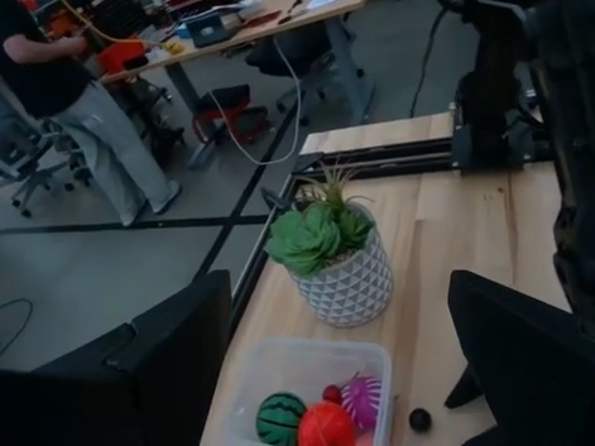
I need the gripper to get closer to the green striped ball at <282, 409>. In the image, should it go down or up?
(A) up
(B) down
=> B
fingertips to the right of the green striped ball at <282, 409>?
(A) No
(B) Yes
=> B
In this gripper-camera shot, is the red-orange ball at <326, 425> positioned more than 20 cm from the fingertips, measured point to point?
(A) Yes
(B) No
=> A
